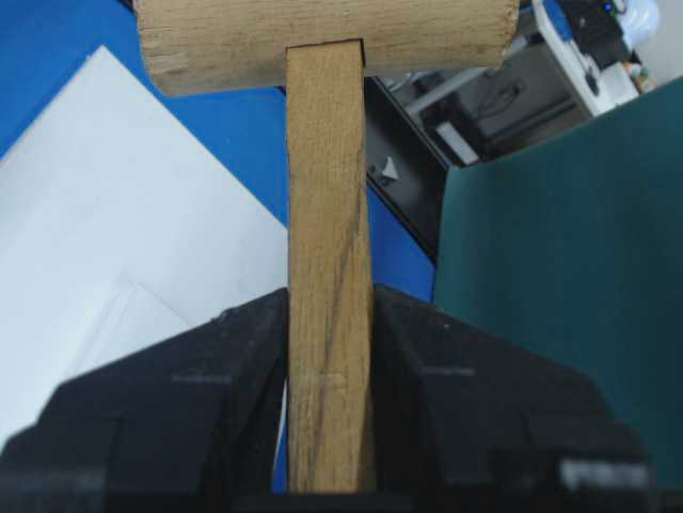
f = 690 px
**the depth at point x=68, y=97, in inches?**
The camera is 15.6 inches from point x=68, y=97.

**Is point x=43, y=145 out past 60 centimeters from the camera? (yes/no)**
no

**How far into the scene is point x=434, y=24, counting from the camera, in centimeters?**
Maybe 15.1 centimeters.

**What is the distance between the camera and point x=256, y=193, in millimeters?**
Its depth is about 507 millimeters.

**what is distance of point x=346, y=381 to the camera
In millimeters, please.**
I'd say 126 millimeters.

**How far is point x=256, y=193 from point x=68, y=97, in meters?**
They're about 0.153 meters apart.

